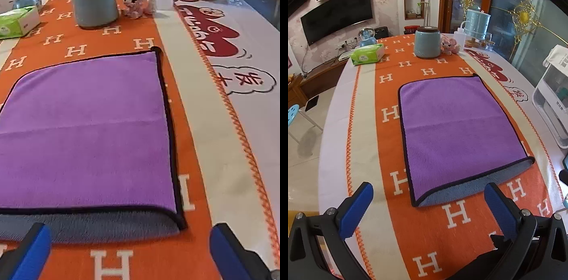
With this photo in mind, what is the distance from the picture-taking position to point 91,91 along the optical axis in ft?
1.293

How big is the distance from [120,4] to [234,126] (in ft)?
1.847

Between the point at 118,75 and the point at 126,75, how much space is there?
0.048ft

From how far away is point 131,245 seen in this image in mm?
236

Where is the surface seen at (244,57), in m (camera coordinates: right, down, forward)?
(0.213, -0.172, 0.453)

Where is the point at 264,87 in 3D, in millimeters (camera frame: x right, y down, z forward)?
(219, -96, 389)

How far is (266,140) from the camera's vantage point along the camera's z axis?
12.34 inches

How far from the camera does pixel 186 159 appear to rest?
0.302 metres

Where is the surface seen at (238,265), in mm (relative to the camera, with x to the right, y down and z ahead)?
(38, 46, 79)

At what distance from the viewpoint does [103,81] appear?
410mm

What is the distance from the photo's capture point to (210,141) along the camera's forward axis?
1.040 ft

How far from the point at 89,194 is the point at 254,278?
0.748ft

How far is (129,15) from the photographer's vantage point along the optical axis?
603 millimetres

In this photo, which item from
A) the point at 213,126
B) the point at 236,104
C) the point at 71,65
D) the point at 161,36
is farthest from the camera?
the point at 161,36

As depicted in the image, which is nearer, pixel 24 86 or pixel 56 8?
pixel 24 86

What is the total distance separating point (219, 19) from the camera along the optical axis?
0.581m

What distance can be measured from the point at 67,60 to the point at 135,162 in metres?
0.307

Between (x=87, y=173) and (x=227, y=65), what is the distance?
0.324 meters

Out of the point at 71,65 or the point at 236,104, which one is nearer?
the point at 236,104

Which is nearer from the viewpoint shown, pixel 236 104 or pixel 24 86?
pixel 236 104

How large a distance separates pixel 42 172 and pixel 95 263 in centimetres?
13.8

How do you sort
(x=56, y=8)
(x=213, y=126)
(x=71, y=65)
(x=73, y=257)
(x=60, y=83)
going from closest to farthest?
1. (x=73, y=257)
2. (x=213, y=126)
3. (x=60, y=83)
4. (x=71, y=65)
5. (x=56, y=8)

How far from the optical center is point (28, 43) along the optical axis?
1.886 ft
